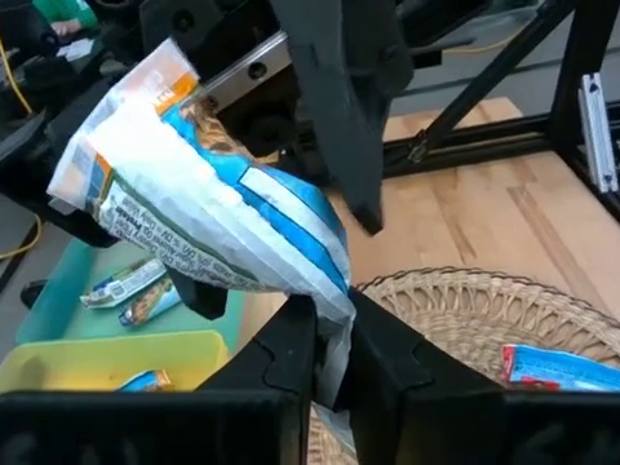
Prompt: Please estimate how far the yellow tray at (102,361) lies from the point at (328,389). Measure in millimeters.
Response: My estimate is 446 millimeters.

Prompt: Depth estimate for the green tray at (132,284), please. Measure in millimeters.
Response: The camera is 555 millimeters from the green tray at (132,284).

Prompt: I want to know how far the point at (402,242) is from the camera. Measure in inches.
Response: The camera is 21.9 inches from the point at (402,242).

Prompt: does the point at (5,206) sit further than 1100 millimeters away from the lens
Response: yes

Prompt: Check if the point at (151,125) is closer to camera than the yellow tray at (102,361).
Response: yes

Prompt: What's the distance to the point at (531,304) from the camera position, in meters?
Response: Close to 0.457 meters.

